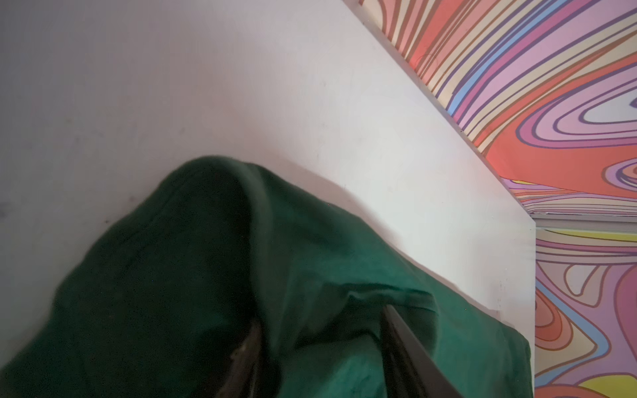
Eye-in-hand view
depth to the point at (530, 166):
385 millimetres.
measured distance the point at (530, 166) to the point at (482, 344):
301 millimetres.
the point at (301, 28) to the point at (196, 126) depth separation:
34 millimetres.
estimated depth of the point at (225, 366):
64 millimetres.
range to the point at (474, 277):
287 millimetres.
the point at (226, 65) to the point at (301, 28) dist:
53 millimetres.
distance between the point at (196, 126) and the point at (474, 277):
340 millimetres.
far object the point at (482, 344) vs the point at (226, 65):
The point at (482, 344).
